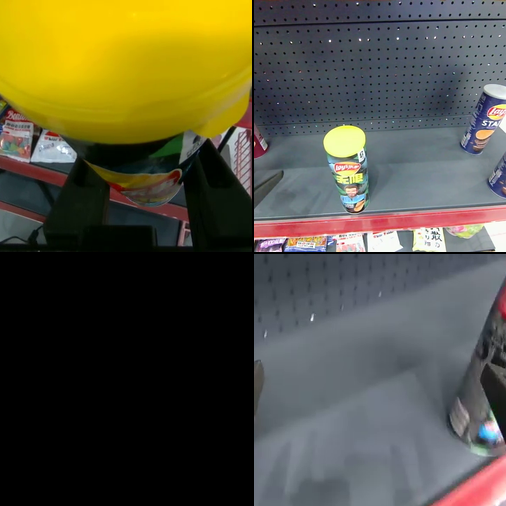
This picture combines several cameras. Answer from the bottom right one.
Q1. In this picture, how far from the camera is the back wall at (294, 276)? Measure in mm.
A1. 366 mm

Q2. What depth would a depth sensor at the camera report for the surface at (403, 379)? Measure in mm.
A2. 357 mm

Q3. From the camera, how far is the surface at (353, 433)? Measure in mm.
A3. 298 mm

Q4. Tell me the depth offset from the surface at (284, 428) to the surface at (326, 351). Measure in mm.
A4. 91 mm

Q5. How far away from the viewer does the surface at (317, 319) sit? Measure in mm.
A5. 425 mm

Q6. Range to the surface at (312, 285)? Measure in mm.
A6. 389 mm

